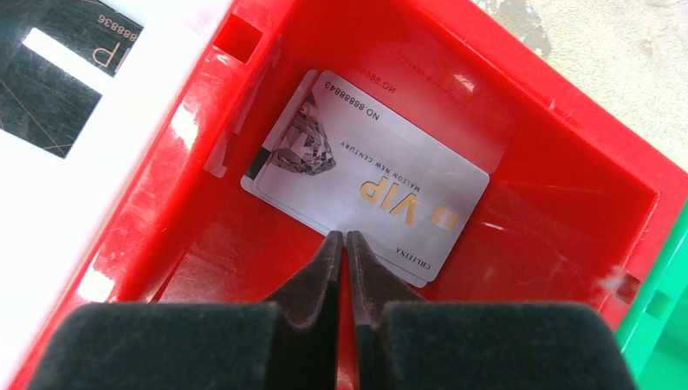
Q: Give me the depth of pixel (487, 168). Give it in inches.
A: Estimated at 6.6 inches.
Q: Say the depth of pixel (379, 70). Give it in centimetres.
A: It's about 14.4 centimetres away.
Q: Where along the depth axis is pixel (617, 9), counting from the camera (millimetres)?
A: Depth: 177 millimetres.
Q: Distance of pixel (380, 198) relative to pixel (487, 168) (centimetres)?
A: The distance is about 5.1 centimetres.
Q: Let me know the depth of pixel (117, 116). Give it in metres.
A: Around 0.136 metres.
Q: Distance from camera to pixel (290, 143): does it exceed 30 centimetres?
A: no
